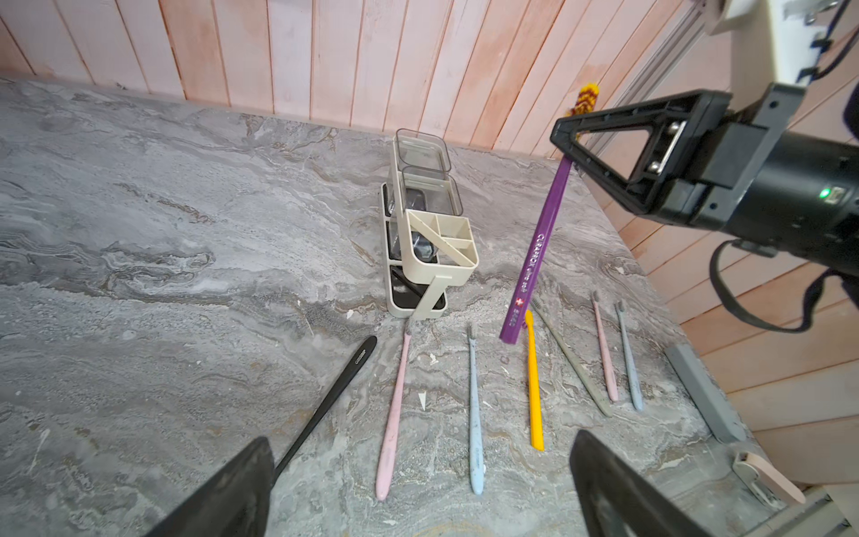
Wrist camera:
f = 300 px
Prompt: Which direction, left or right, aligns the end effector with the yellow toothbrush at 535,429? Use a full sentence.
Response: Relative to the gripper, the yellow toothbrush at 535,429 is on the right.

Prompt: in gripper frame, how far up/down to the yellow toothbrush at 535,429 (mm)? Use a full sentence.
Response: The up/down offset of the yellow toothbrush at 535,429 from the tool axis, in the gripper frame, is 232 mm down.

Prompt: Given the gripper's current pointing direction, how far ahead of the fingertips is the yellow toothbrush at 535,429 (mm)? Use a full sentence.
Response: The along-axis distance from the fingertips to the yellow toothbrush at 535,429 works out to 182 mm.

